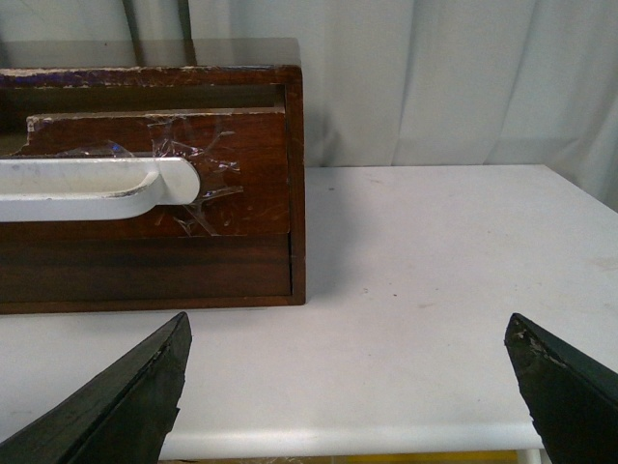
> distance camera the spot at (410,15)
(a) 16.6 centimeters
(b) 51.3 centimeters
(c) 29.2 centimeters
b
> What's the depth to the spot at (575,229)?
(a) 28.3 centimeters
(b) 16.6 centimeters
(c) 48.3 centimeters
c
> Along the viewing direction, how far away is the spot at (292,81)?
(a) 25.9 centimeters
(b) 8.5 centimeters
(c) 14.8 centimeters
a
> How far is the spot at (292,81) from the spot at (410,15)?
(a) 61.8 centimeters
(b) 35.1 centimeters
b
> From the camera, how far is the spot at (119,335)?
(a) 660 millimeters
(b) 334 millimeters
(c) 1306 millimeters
b
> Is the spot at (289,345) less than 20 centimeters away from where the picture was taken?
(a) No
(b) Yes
a
